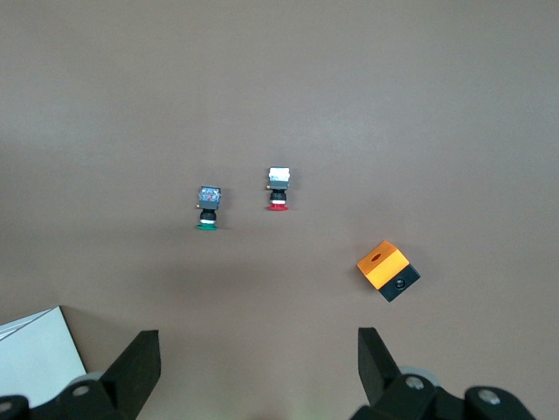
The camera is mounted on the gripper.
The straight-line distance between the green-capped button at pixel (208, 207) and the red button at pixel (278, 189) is one hundred thirty millimetres.
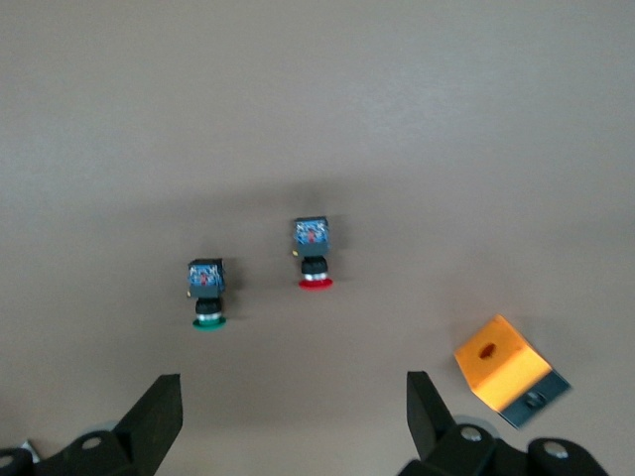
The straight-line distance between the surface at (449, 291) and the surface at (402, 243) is seventy-eight millimetres.
